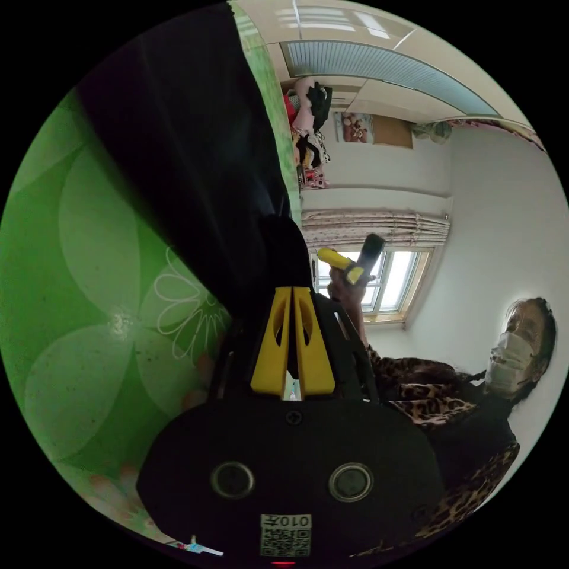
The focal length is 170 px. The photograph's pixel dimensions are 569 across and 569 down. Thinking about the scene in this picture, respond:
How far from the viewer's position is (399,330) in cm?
350.8

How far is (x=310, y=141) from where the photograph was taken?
134.2 centimetres

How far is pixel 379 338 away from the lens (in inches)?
134.89

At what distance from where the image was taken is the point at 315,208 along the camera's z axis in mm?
2214

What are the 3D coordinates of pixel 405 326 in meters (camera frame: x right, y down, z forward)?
(3.020, 0.925, 3.539)

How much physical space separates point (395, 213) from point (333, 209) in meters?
0.918

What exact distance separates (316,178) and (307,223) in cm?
67.2

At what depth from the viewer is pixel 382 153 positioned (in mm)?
1600

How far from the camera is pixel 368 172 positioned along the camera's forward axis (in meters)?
1.823

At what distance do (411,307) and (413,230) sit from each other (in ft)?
6.861

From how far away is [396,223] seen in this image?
197.8cm

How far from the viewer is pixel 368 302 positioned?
365.2cm

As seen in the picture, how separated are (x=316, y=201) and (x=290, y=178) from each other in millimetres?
1808

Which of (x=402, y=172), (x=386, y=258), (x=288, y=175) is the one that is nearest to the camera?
(x=288, y=175)

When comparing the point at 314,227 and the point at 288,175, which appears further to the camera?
the point at 314,227

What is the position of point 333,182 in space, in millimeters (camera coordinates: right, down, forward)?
(674, -1539, 2032)

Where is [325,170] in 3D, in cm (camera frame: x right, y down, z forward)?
(55.5, -167.2, 195.1)

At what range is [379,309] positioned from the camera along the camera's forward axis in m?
3.624

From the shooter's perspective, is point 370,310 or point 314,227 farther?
point 370,310

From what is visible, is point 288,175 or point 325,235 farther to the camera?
point 325,235

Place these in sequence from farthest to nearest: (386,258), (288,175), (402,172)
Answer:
(386,258) > (402,172) > (288,175)

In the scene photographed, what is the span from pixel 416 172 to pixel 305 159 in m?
1.729

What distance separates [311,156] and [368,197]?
1031mm
